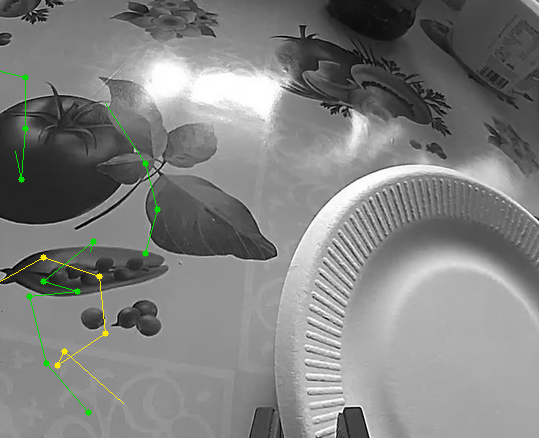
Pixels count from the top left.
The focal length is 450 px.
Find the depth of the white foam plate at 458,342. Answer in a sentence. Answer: It's 0.158 m away.
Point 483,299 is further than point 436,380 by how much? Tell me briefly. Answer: Just about 0.027 m.
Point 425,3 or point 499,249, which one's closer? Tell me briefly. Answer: Going with point 499,249.
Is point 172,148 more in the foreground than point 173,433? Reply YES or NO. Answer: NO
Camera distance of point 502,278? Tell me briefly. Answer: Roughly 0.183 m from the viewpoint.
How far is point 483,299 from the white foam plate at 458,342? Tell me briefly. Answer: Just about 0.028 m.
